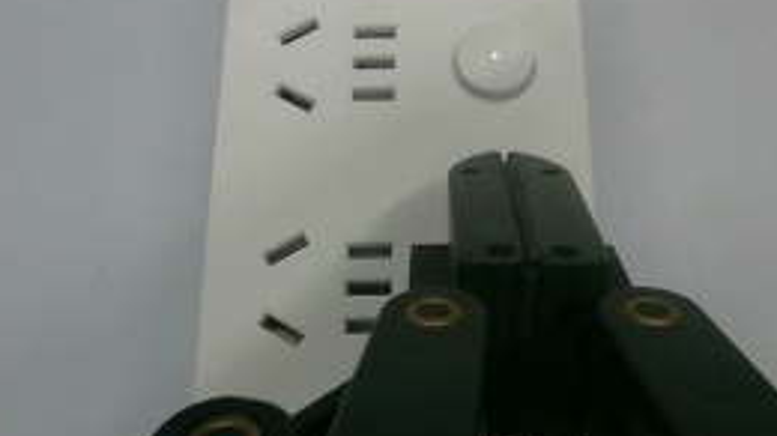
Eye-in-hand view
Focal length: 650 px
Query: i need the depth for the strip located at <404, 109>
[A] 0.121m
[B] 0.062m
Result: A
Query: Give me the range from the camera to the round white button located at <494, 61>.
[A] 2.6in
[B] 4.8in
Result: B
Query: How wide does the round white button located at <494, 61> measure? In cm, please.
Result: 1.5cm
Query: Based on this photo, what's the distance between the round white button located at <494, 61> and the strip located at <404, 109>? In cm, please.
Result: 1.9cm
